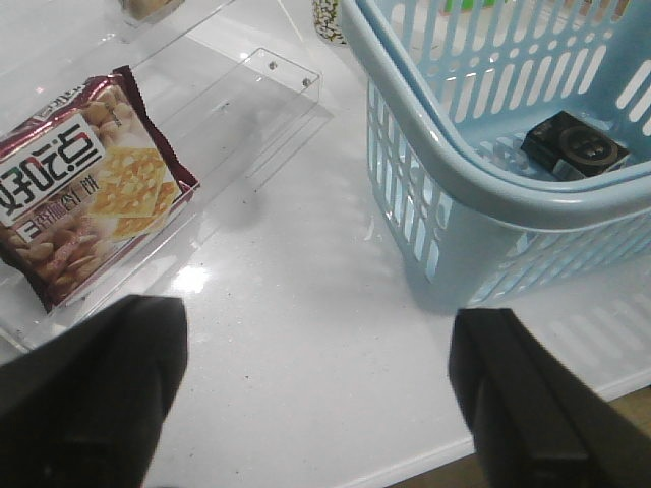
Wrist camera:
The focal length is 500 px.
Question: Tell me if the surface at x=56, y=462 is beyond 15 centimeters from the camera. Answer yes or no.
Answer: No.

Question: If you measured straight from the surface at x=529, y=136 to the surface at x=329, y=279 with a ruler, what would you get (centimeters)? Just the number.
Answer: 23.2

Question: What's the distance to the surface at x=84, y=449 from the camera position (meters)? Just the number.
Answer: 0.069

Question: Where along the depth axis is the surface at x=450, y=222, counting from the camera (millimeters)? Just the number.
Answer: 292

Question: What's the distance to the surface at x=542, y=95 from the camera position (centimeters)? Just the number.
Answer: 48.7

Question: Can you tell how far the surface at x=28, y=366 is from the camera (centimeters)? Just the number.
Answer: 7.6

